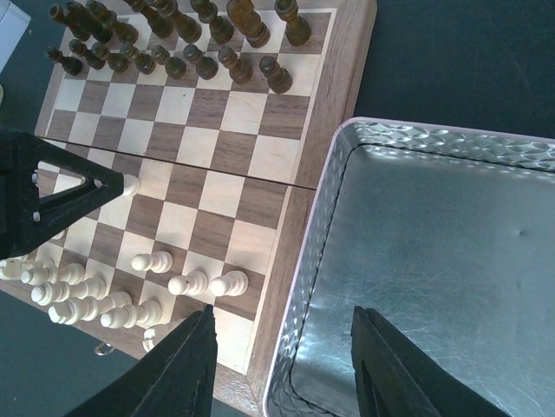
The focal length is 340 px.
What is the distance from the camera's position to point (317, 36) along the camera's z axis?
8.78 inches

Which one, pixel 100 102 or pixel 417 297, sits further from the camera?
pixel 100 102

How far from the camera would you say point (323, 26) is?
0.223 metres

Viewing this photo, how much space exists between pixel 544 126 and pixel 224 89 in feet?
0.658

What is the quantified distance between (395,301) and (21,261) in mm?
280

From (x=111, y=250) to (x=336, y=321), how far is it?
17.7 centimetres

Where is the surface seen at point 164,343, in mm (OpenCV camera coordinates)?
(-23, 28, 71)

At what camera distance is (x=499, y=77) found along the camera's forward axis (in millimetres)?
202

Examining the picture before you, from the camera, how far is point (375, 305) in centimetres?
20.6

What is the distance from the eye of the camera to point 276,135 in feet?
0.732

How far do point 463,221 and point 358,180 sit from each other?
0.066m

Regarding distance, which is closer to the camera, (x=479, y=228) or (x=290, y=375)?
(x=479, y=228)

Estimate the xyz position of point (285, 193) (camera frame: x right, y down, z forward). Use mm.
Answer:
(7, -10, 215)

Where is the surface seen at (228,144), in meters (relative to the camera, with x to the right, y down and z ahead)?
(-0.032, -0.045, 0.235)

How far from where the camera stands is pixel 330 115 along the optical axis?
0.211 m

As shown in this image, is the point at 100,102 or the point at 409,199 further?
the point at 100,102

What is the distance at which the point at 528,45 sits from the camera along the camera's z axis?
0.199 m

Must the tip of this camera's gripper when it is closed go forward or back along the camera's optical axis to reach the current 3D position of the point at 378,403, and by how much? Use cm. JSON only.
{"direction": "back", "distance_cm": 1.9}

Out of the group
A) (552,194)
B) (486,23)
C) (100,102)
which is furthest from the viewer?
(100,102)

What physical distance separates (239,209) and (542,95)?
0.191m

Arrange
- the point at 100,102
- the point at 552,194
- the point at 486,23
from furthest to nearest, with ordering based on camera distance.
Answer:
the point at 100,102 → the point at 486,23 → the point at 552,194

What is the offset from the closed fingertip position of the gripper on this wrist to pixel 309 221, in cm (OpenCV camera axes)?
(1.6, -2.7, 8.6)

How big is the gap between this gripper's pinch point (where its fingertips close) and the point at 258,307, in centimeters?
11.9

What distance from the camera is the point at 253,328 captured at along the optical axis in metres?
0.210

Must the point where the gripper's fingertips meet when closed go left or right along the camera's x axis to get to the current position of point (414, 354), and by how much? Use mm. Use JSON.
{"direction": "right", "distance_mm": 24}

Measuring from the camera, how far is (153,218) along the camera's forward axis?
25.1cm

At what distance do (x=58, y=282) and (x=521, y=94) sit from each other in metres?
0.318
